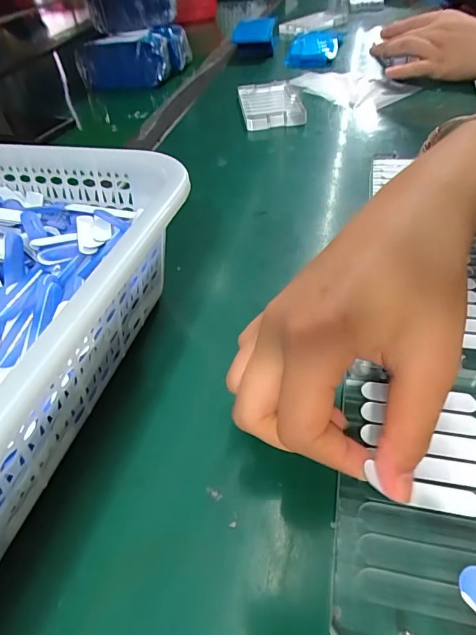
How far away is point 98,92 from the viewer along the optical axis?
655mm

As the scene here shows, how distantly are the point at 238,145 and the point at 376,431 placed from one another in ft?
1.164

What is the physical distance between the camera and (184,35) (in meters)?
0.658

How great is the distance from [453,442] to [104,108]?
0.689 metres

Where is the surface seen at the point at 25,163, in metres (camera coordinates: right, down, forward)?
(-0.143, -0.104, 0.282)

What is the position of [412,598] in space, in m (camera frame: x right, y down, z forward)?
(0.061, 0.099, 0.148)

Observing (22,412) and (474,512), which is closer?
(22,412)

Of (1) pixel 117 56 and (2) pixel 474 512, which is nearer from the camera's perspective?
(2) pixel 474 512

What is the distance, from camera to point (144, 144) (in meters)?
0.466

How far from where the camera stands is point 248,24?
743mm

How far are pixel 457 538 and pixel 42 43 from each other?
191.6 cm

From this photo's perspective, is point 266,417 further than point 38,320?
No

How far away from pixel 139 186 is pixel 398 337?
0.186 metres

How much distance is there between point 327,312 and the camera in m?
0.148

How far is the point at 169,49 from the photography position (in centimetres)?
62.8

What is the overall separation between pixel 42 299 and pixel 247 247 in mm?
162

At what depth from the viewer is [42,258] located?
8.97 inches

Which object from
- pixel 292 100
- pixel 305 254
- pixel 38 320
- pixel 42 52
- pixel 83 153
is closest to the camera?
pixel 38 320

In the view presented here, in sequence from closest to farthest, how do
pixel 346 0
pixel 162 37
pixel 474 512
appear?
pixel 474 512 < pixel 162 37 < pixel 346 0

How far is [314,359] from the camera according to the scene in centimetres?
14.7

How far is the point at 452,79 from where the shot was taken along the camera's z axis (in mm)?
522

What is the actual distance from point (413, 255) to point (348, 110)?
0.392 metres

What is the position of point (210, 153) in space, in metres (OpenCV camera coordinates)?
(-0.028, -0.165, 0.425)
